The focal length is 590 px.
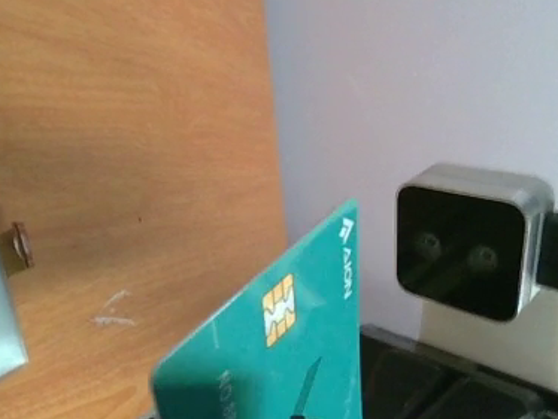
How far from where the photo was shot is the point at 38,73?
321 millimetres

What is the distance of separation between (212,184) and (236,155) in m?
0.07

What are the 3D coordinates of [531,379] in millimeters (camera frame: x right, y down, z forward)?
(82, 56, 195)

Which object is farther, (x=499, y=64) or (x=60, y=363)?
(x=499, y=64)

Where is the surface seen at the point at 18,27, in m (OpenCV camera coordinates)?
(-0.141, -0.099, 0.310)

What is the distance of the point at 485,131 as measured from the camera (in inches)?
26.93

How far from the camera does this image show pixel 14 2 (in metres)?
0.31

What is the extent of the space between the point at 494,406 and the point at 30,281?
0.763 ft

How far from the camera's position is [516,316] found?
0.19m

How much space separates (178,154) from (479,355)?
32.1 centimetres

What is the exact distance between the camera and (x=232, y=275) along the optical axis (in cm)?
54.8

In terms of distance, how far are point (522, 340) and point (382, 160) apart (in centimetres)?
53.6

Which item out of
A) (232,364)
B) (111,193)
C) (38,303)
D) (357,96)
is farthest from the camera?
(357,96)

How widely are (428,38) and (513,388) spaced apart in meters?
0.58

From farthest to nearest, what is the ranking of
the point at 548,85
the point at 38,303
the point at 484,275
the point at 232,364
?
the point at 548,85 > the point at 38,303 > the point at 484,275 > the point at 232,364

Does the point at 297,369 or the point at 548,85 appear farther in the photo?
the point at 548,85

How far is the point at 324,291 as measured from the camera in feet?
0.35

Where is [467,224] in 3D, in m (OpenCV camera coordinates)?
(0.057, 0.005, 0.182)

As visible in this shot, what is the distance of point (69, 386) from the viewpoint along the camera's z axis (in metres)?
0.32

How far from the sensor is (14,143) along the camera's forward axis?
0.30 m

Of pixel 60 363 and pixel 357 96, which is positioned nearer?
pixel 60 363

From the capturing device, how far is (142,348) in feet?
1.28

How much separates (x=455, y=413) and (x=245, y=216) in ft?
1.43
